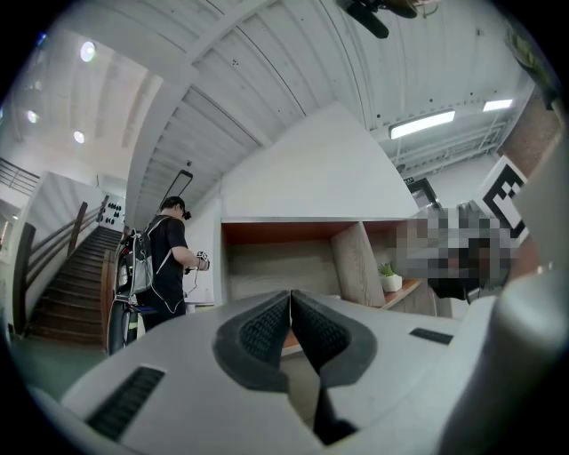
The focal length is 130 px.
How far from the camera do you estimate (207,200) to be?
6.946ft

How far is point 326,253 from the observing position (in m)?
0.394

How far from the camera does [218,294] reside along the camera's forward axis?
16.2 centimetres

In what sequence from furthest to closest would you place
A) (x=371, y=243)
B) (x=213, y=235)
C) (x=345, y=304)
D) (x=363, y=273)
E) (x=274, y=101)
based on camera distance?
(x=274, y=101) → (x=371, y=243) → (x=363, y=273) → (x=213, y=235) → (x=345, y=304)

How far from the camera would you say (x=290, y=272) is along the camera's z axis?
34.0 centimetres

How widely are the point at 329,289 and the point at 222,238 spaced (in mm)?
310

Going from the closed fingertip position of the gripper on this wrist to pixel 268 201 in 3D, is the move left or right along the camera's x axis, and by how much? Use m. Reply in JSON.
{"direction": "left", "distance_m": 0.170}

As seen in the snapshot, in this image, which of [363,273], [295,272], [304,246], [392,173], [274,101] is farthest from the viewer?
[274,101]

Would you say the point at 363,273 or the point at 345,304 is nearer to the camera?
the point at 345,304

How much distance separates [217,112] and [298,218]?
69.56 inches

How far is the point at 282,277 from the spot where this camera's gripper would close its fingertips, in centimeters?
23.2

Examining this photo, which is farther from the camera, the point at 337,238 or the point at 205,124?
the point at 205,124

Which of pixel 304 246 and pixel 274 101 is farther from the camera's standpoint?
pixel 274 101

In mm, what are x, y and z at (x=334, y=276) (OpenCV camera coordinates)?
(145, 151, 370)

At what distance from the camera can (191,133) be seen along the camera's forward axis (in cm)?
128.9

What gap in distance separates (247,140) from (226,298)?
1.938 m

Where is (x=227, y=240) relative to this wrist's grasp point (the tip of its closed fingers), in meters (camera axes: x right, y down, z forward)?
(-0.137, -0.022, 0.171)

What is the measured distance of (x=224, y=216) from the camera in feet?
0.699

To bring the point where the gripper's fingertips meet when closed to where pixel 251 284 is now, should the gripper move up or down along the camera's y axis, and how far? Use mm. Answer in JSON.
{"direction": "down", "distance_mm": 87}

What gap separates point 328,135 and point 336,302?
4.637 ft

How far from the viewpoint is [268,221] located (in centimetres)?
23.0

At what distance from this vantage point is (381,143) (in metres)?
1.586

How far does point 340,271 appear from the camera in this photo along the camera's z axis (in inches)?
14.36

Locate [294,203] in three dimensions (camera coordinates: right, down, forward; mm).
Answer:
(75, -184, 1102)

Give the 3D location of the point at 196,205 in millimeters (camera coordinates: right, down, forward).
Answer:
(-1753, -401, 2356)

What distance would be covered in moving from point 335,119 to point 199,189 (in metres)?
2.428

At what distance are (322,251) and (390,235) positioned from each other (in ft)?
1.122
